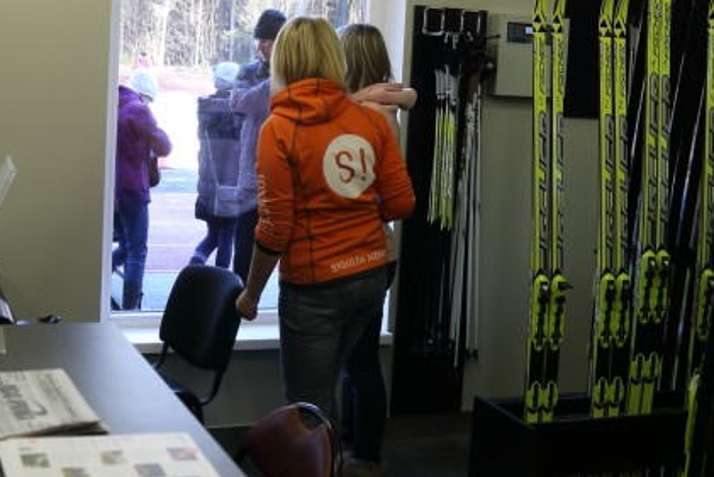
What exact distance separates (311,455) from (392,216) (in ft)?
4.72

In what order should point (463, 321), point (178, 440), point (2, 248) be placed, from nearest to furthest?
1. point (178, 440)
2. point (2, 248)
3. point (463, 321)

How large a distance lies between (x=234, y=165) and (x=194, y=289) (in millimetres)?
901

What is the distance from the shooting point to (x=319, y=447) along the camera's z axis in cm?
188

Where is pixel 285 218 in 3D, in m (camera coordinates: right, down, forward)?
(-0.20, -0.06, 3.02)

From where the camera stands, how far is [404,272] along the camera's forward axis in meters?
4.28

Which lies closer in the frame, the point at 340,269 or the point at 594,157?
the point at 340,269

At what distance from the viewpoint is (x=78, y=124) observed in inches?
147

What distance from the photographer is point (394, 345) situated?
14.3 feet

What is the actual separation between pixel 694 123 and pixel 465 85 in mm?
1050

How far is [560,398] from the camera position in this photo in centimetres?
345

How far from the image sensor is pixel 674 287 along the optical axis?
3413 mm

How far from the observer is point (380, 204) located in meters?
3.25

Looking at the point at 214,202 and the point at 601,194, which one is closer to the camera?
the point at 601,194

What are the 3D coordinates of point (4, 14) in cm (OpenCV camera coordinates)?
(-121, -77, 356)

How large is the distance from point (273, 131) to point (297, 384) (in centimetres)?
75

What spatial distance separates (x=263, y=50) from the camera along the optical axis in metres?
4.05

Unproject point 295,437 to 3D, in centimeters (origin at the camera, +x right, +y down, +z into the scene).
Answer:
(-11, 36, 193)

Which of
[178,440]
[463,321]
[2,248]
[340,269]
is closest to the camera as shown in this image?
[178,440]

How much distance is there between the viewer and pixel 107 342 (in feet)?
5.81

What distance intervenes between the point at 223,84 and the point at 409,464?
1.62m

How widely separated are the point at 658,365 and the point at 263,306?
1607 millimetres
